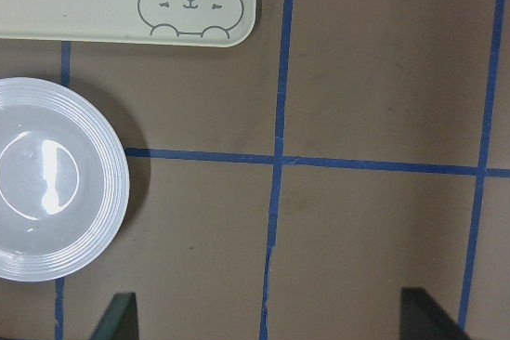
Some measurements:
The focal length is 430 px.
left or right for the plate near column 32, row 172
left
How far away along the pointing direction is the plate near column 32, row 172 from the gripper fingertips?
328 mm
